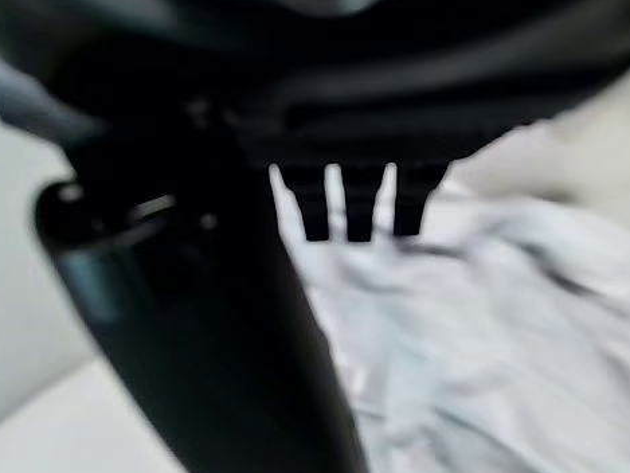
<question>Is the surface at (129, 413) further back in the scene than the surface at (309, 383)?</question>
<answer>Yes</answer>
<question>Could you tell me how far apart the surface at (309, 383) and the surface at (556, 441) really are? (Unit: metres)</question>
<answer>Around 0.201 m</answer>
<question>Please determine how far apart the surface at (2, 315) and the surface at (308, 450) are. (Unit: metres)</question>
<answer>Around 0.488 m</answer>
